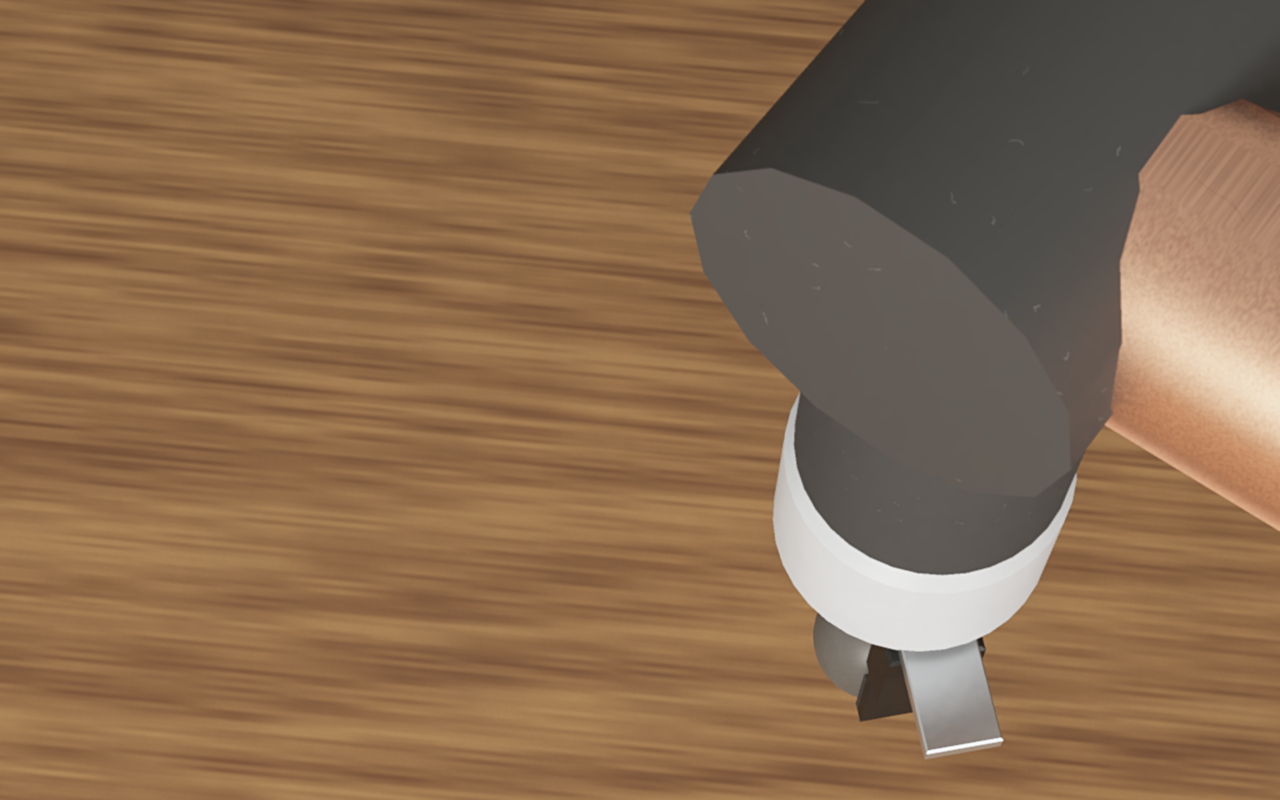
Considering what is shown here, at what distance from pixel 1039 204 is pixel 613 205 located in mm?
540

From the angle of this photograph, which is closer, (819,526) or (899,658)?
(819,526)

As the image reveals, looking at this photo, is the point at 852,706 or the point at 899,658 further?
the point at 852,706

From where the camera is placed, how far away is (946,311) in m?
0.501

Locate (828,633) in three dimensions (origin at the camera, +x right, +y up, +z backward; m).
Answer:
(0.058, -0.071, -0.795)

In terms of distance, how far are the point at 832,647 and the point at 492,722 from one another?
182mm

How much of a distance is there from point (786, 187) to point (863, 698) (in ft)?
1.011

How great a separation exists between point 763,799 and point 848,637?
0.149 metres

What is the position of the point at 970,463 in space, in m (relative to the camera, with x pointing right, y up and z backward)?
(0.069, -0.013, -0.544)

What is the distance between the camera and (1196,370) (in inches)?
19.69

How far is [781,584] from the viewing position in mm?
956

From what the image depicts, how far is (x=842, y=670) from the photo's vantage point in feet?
2.604

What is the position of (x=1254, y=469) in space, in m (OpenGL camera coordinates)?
(0.119, -0.013, -0.504)

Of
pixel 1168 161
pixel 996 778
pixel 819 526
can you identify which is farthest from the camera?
pixel 996 778

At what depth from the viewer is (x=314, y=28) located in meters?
1.059

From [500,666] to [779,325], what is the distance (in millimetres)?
411

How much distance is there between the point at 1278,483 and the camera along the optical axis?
1.648 ft

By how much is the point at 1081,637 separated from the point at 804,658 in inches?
4.01

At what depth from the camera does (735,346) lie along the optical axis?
39.31 inches

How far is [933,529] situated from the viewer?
0.633m

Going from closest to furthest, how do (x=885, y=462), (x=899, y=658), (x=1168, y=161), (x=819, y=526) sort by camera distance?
(x=1168, y=161) → (x=885, y=462) → (x=819, y=526) → (x=899, y=658)

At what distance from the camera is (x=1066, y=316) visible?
1.622ft
